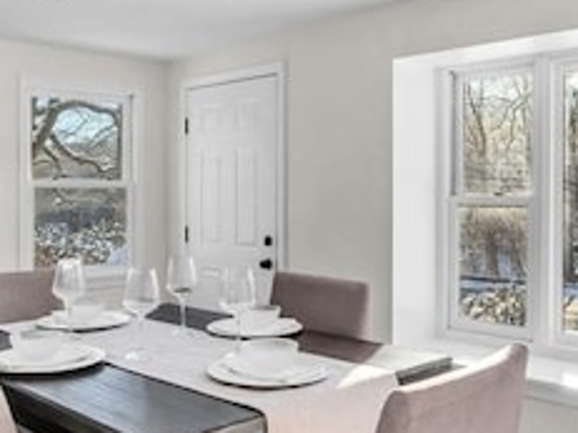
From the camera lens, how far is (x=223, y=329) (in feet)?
7.74

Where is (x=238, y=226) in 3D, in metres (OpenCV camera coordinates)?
(-0.29, 0.05, 4.36)

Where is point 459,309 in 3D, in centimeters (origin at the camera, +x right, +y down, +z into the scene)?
(82, 44, 369)

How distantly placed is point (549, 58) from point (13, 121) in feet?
9.28

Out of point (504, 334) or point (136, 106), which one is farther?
point (136, 106)

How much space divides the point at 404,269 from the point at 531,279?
570mm

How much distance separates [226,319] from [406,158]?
137 centimetres

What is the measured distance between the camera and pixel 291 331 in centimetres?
237

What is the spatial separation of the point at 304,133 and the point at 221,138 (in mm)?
730

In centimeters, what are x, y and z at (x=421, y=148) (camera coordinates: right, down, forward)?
(64, -33, 367)

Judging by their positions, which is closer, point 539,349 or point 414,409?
point 414,409

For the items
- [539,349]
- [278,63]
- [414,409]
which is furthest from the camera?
[278,63]

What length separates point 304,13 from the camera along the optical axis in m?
3.65

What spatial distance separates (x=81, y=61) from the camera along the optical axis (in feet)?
14.7

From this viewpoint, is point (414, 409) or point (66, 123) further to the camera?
point (66, 123)

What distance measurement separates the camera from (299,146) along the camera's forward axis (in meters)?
3.95

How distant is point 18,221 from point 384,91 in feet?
7.12

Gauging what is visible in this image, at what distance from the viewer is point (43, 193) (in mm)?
4381

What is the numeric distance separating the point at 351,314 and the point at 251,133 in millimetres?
1930

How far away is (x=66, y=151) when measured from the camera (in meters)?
4.47

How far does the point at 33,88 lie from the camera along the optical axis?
14.1ft

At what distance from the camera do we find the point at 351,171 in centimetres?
371

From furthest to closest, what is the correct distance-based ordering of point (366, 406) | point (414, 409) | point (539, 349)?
point (539, 349) > point (366, 406) > point (414, 409)
